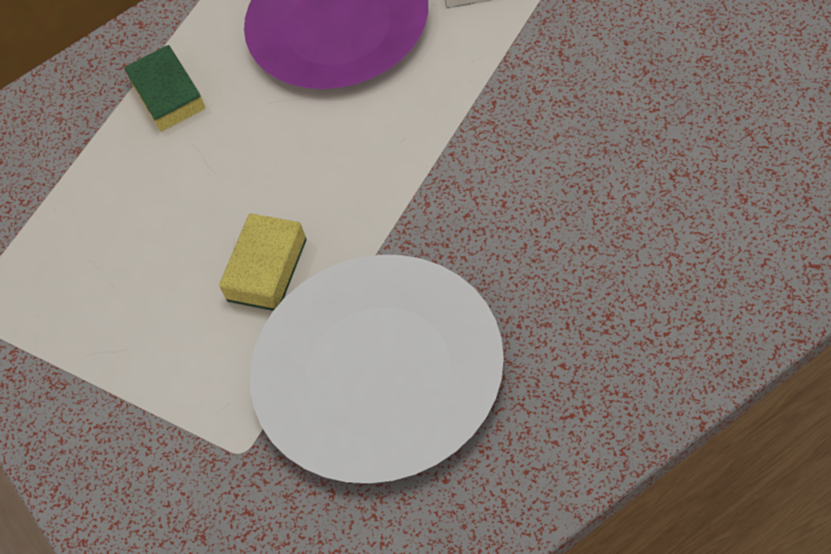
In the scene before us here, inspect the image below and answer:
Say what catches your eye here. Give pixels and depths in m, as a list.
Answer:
- sponge (263, 261): 1.573 m

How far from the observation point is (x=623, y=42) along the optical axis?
1.705 metres

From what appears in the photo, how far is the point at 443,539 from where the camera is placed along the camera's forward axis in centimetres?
141.6

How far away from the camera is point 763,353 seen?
4.822ft

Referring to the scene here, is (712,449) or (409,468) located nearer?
(409,468)

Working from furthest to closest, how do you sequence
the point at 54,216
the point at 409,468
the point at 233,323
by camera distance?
the point at 54,216 > the point at 233,323 > the point at 409,468

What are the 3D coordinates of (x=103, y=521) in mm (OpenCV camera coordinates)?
(-321, 251, 1480)

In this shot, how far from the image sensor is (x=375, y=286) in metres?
1.565

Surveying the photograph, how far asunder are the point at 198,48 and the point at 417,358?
0.537 metres

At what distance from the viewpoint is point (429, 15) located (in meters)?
1.770

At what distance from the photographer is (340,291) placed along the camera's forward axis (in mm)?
1566

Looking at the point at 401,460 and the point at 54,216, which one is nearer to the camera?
the point at 401,460

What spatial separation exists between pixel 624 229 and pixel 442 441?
31.8 cm

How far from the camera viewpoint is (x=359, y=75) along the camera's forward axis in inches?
67.53

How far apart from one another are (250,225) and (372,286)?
15.7 cm

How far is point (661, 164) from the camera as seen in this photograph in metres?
1.608

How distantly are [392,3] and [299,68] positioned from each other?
14.6 cm

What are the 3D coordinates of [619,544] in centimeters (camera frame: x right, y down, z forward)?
(32.3, 42.3, 228.3)
